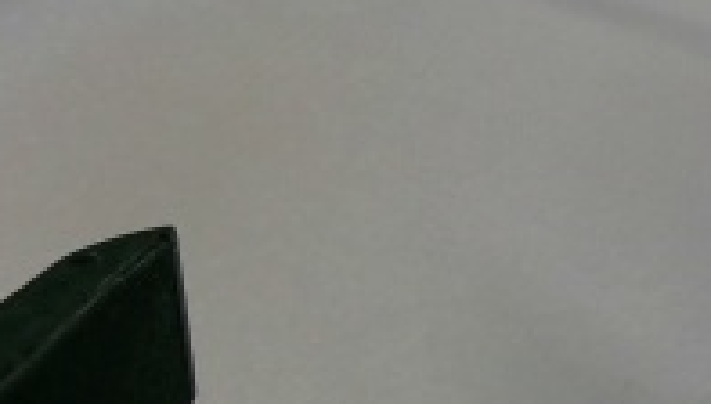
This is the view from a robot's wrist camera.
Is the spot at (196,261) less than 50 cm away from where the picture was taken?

yes

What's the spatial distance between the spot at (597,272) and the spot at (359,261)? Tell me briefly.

Roughly 5.8 cm in a straight line.

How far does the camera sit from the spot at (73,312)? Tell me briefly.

It's about 7.6 cm away.

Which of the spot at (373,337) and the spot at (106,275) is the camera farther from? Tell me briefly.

The spot at (373,337) is further away.

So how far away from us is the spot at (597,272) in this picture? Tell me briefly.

It's roughly 16.4 cm from the lens.

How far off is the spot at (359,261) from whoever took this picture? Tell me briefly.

It's about 19.2 cm away.

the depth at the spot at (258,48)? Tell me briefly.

About 27.5 cm.

